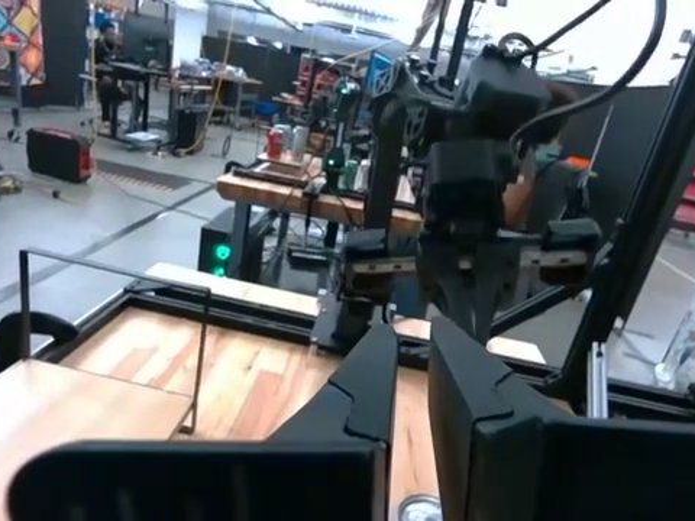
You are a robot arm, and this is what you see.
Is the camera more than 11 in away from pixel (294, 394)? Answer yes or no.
Yes.
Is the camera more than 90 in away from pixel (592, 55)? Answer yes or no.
Yes.
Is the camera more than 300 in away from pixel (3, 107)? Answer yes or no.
No.
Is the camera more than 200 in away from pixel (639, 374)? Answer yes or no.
No.
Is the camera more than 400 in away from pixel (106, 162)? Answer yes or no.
No.
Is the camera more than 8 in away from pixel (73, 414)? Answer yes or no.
Yes.
